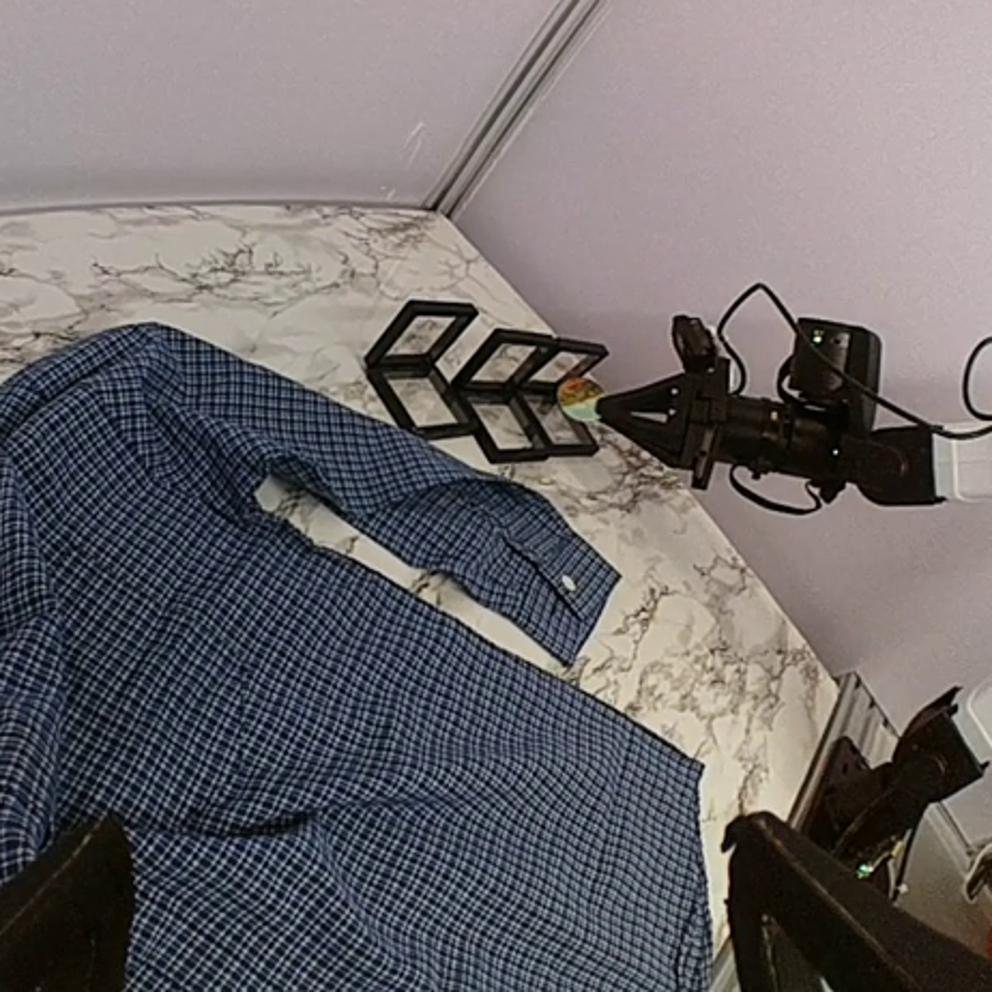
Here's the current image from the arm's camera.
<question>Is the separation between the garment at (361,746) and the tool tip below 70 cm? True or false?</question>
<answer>true</answer>
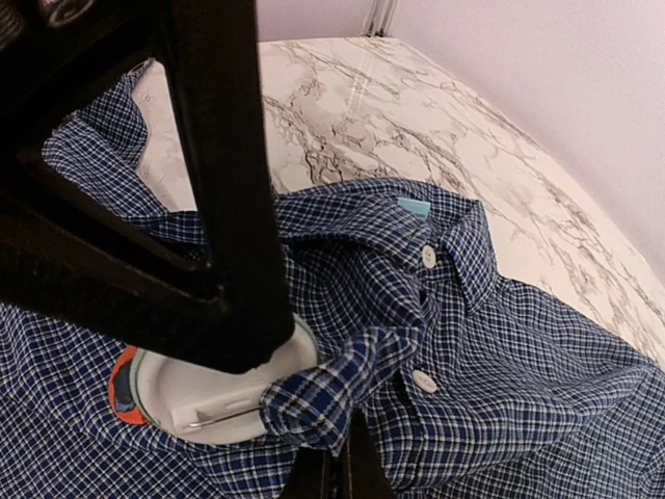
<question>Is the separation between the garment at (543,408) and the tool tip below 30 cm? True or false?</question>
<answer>true</answer>
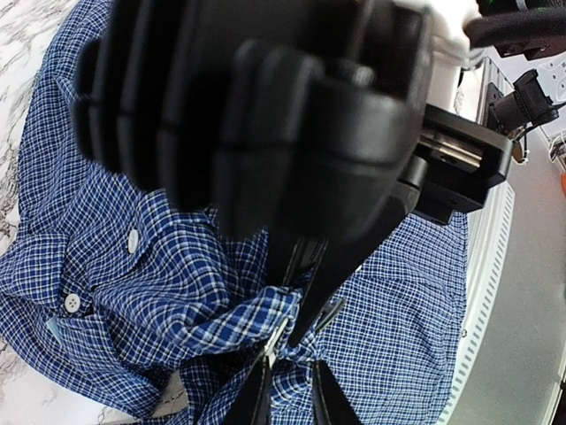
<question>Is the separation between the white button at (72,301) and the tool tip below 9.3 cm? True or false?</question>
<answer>false</answer>
